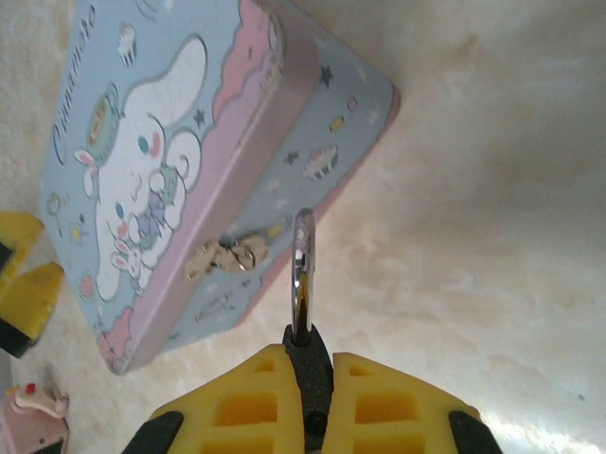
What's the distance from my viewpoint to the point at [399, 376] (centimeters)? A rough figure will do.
8 cm from the camera.

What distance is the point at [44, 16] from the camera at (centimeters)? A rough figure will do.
Depth: 39 cm.

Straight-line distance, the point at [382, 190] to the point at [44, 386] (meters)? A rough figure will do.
0.55 m or so.

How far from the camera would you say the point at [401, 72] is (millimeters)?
Approximately 152 mm.

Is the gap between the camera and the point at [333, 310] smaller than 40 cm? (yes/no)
Yes

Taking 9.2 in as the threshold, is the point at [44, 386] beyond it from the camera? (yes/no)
Yes

